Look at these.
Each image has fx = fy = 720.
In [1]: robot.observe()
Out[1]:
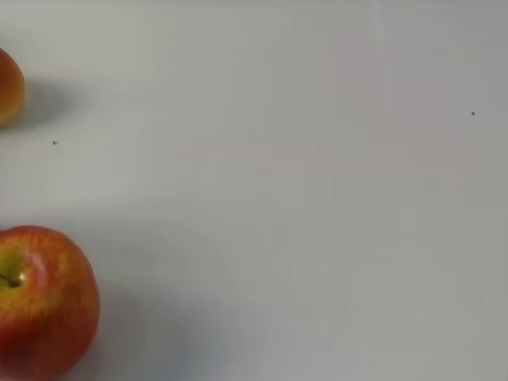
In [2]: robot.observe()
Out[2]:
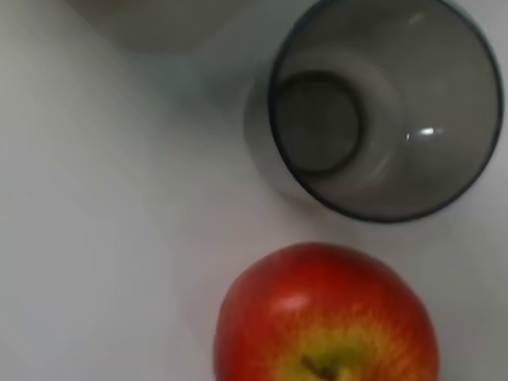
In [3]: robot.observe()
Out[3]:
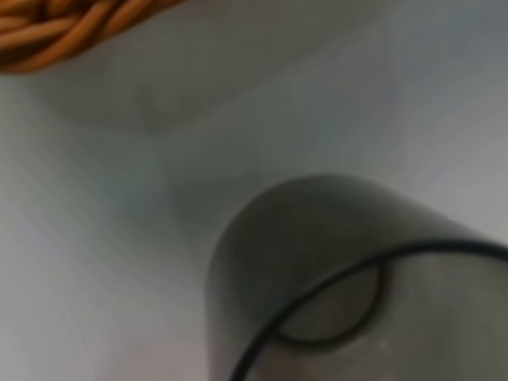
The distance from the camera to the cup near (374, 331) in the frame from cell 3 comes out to 21.1cm.
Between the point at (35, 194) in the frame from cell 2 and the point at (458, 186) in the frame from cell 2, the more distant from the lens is the point at (35, 194) in the frame from cell 2.
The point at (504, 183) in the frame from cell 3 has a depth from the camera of 20.6cm.
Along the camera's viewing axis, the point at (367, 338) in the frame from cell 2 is 23.5cm out.
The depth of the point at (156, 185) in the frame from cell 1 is 50.0cm.
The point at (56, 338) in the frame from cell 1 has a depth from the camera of 35.8cm.
